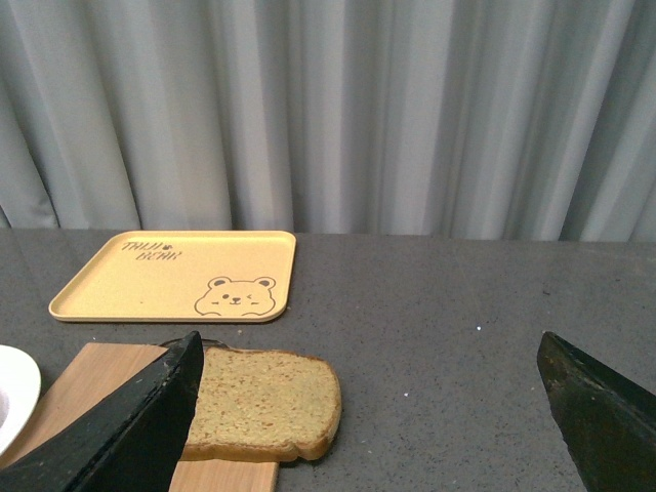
For this image, determine the depth of the spot at 437,424. Say it as you would aloud.
Three hundred eighty-six millimetres

What depth does the camera see the spot at 417,241 at? Say it as you would aloud.
Seven hundred seven millimetres

For the spot at 423,262 and the spot at 500,322, how much farther from the camera is the first? Say it as you would aloud.
One hundred thirty millimetres

Find the distance between the spot at 535,276 and the camera. Say it as you would aloud.
Six hundred six millimetres

